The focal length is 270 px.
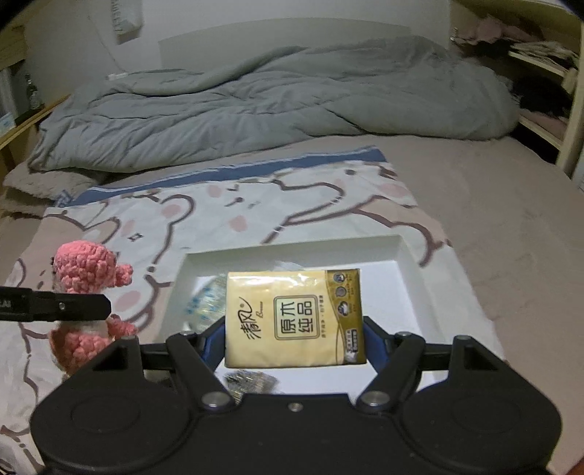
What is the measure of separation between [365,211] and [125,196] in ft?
1.847

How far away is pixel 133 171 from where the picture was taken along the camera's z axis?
27.97 inches

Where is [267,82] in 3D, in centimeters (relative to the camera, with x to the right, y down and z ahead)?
(-10.7, -60.3, 81.6)

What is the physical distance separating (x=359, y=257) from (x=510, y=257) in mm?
305

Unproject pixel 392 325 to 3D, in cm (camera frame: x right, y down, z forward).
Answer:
(11.9, 8.9, 32.0)

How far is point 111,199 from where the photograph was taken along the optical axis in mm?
569

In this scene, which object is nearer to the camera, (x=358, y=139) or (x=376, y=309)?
(x=376, y=309)

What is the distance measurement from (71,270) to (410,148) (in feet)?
2.564

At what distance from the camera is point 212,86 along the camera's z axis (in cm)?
86.3

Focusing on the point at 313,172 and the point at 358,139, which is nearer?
the point at 313,172

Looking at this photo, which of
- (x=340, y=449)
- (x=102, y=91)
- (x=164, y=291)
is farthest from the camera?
(x=102, y=91)

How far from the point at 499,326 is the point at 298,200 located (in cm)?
41.7

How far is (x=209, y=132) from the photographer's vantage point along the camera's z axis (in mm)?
700

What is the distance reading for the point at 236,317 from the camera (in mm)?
119

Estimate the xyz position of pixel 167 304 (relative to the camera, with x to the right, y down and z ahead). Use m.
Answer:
(-0.165, 0.064, 0.313)

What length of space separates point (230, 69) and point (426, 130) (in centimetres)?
75.6

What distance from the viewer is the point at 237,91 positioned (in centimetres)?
83.0

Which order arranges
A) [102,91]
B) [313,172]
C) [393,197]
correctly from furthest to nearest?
1. [102,91]
2. [313,172]
3. [393,197]

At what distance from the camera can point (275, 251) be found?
0.377m

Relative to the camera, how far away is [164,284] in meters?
0.396

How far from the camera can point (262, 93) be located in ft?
2.584

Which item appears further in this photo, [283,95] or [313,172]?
[283,95]
